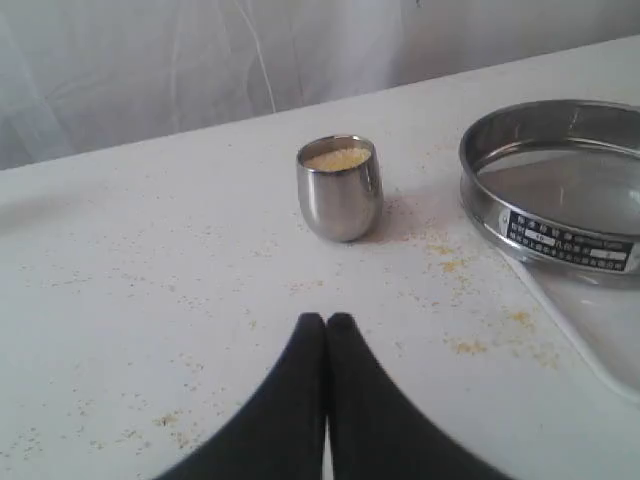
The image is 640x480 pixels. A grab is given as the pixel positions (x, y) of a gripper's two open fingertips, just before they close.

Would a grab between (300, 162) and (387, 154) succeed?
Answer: No

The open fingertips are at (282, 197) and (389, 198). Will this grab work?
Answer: Yes

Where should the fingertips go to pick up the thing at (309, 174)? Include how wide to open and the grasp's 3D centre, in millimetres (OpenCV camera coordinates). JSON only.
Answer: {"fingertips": [[289, 199], [392, 185]], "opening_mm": 89, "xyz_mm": [19, -22, 423]}

